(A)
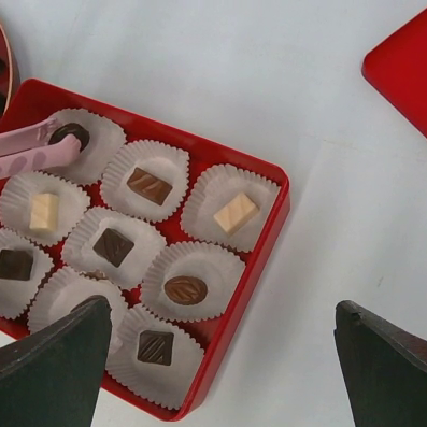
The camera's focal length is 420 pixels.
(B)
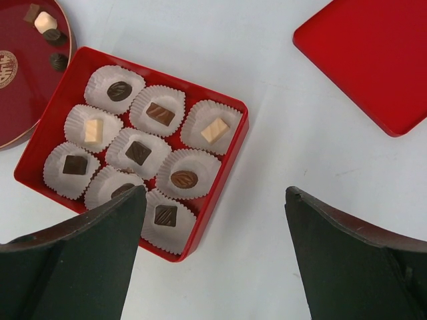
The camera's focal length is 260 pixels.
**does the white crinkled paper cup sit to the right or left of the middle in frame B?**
Left.

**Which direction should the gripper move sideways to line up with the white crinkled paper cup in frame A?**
Left.

